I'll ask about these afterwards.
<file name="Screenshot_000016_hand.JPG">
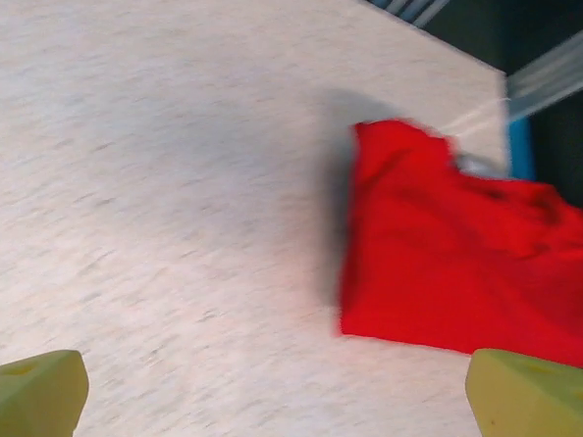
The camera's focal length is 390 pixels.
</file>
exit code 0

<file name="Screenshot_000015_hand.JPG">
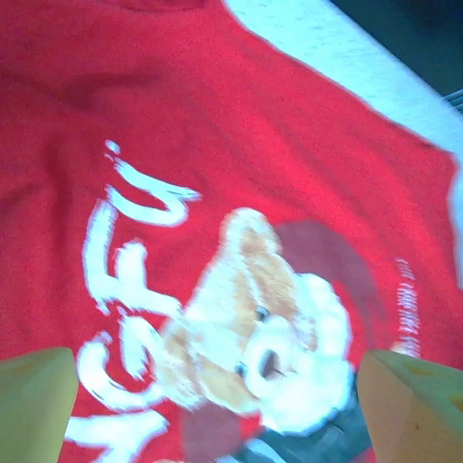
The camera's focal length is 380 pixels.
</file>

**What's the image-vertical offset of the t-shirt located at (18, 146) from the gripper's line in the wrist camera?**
up: 3.0 cm

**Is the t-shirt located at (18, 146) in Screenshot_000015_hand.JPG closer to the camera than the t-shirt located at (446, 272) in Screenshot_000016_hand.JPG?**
yes

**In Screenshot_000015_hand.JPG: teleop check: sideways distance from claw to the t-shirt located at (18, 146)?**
left: 9.2 cm

